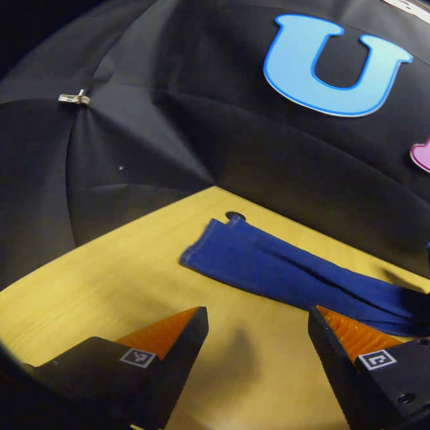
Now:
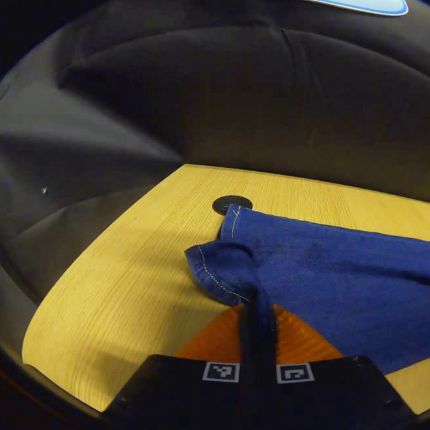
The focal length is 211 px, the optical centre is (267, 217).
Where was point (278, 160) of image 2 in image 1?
[270, 200]
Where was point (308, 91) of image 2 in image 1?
[295, 166]
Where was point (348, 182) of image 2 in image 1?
[309, 224]
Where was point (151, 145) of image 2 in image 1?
[199, 167]
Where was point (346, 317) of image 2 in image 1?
[265, 275]
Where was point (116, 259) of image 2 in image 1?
[167, 222]
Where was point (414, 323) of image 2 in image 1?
[301, 293]
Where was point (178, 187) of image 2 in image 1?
[207, 199]
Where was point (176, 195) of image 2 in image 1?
[206, 203]
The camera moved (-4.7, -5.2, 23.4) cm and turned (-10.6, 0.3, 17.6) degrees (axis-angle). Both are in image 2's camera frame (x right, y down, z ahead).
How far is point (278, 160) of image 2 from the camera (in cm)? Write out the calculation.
Same point in image 1: (270, 200)
Lens distortion: too large to triangulate
Estimated depth ≈ 35.0 cm
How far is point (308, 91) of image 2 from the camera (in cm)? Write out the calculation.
Same point in image 1: (295, 166)
Lens distortion: too large to triangulate
Estimated depth ≈ 23.4 cm
